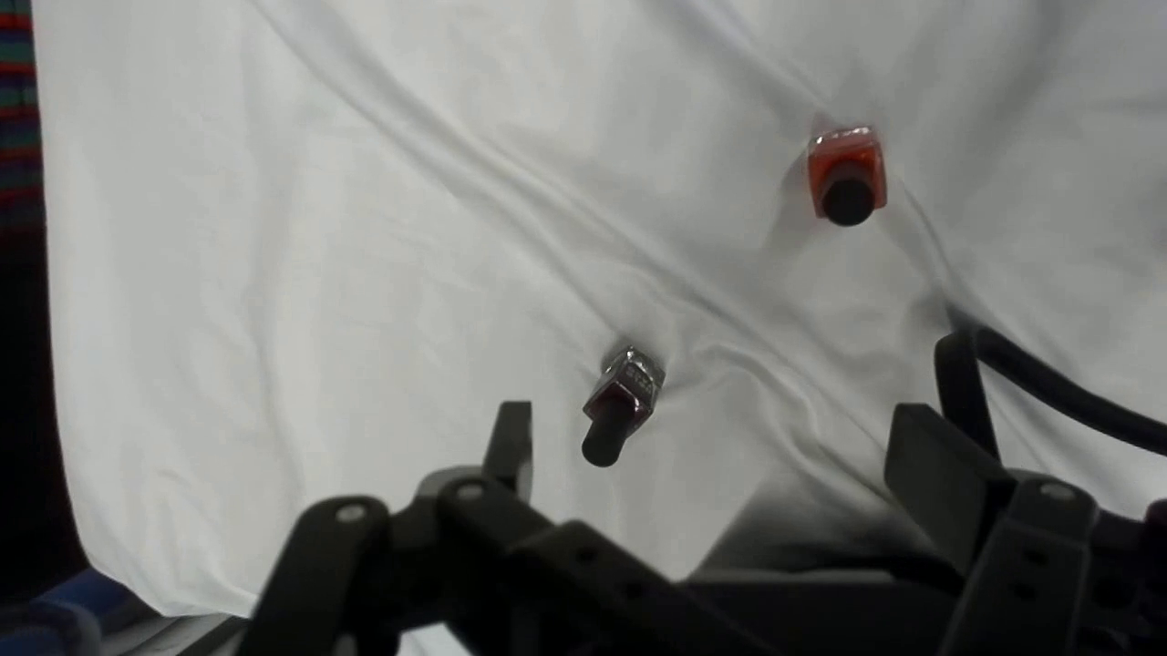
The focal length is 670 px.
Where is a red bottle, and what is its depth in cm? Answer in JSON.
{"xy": [844, 156], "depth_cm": 26.3}
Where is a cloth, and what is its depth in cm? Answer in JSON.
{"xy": [398, 197], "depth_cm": 36.1}
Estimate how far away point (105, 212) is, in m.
0.42
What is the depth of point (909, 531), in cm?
34.6
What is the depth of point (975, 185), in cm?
29.0
